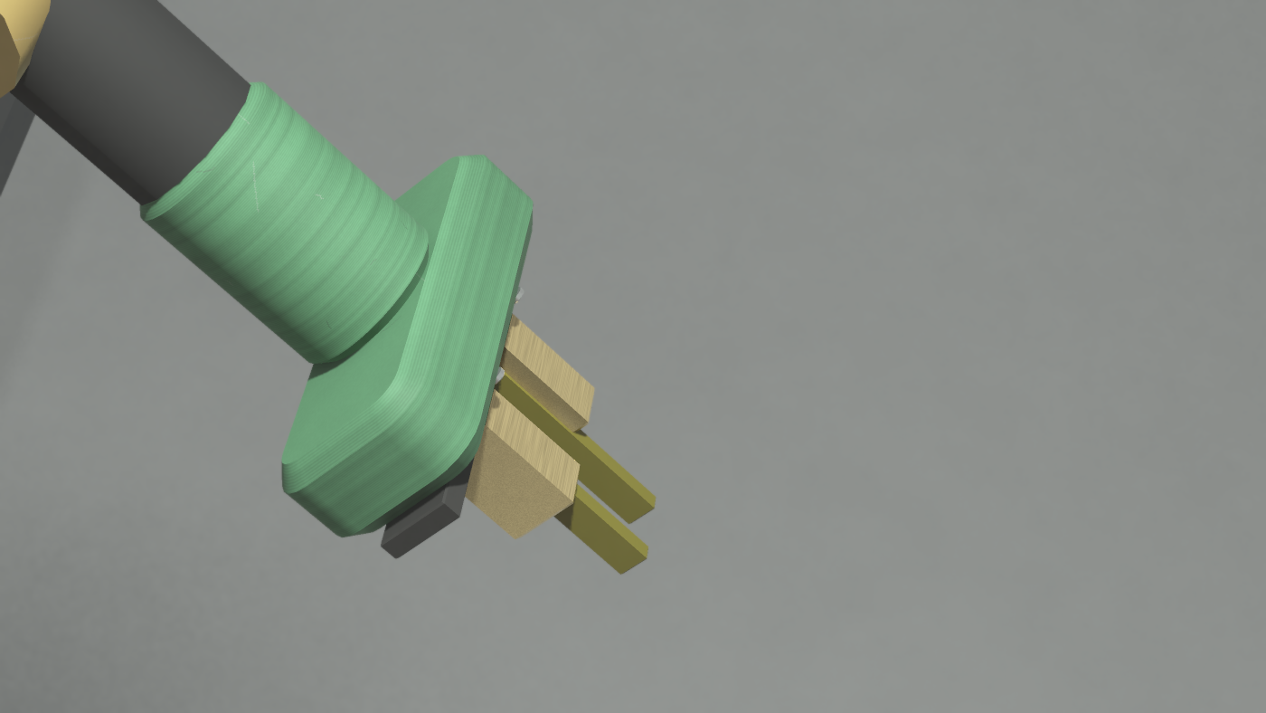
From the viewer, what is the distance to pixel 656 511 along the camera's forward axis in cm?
209.0

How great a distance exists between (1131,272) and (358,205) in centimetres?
179.5

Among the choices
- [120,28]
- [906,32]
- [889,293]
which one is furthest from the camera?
[906,32]

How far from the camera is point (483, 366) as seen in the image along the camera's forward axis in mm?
593

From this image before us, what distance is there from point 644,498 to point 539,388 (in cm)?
4.4

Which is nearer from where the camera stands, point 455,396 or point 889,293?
point 455,396

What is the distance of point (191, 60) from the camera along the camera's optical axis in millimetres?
576

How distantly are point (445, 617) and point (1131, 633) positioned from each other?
0.578m

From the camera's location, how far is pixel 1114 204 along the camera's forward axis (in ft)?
7.730

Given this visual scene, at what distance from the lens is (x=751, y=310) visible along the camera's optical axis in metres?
2.230

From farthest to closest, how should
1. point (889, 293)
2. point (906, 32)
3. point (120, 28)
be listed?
point (906, 32), point (889, 293), point (120, 28)

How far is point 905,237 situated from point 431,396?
1.762 meters

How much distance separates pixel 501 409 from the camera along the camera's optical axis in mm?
618

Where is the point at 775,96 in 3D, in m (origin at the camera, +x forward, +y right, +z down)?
(2.391, 0.139, -0.253)

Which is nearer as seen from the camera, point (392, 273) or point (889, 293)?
point (392, 273)

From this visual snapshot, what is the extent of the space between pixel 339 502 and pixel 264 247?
63 mm

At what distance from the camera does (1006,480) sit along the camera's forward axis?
2.150 meters

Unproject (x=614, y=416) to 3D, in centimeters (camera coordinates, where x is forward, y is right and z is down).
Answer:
(214.3, -1.6, 5.3)

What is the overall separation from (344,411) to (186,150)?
7.1cm

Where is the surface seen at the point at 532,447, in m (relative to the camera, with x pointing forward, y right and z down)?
(0.619, -0.025, 0.023)

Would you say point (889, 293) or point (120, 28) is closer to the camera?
point (120, 28)

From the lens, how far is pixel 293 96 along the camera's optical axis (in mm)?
2321

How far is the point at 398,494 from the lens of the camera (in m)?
0.580
